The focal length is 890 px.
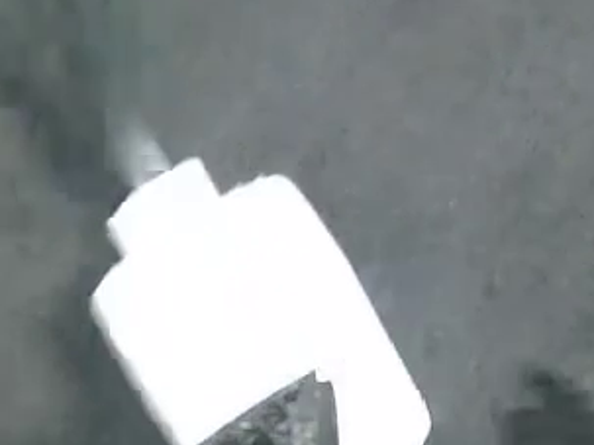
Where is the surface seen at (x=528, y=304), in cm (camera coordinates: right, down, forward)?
(4.7, 1.7, 17.8)

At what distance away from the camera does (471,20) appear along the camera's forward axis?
0.175 metres

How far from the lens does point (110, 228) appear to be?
0.151 meters

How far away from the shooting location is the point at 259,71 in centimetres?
16.0

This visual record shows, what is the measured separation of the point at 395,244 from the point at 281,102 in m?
0.034

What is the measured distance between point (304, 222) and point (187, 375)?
34 mm

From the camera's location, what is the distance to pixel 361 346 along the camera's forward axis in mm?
163

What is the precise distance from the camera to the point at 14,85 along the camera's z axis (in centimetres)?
14.7

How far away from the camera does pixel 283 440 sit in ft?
0.361

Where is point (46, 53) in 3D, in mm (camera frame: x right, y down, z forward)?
(-39, -26, 149)

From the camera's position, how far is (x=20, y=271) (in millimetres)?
147

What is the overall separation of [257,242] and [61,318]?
3.4cm

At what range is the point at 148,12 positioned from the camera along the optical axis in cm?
15.4

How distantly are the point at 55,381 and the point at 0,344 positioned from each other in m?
0.010

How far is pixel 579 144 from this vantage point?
0.183m

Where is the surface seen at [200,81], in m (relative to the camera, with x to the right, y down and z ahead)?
(-0.016, -0.024, 0.157)

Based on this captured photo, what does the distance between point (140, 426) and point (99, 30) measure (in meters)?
0.065

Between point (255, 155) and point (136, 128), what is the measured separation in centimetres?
2.0
